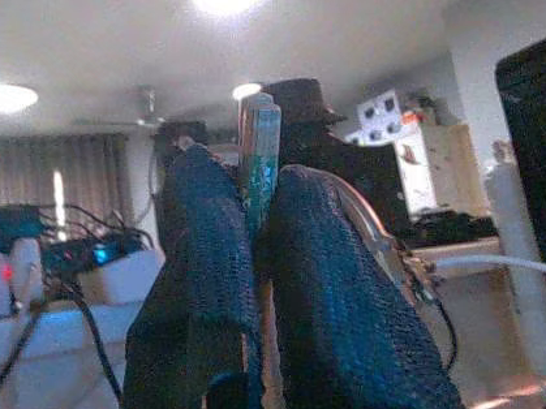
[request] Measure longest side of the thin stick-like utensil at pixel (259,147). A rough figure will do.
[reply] I'd put the thin stick-like utensil at pixel (259,147) at 2 cm.
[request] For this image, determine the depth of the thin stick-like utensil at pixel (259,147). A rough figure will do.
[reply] 9 cm or so.
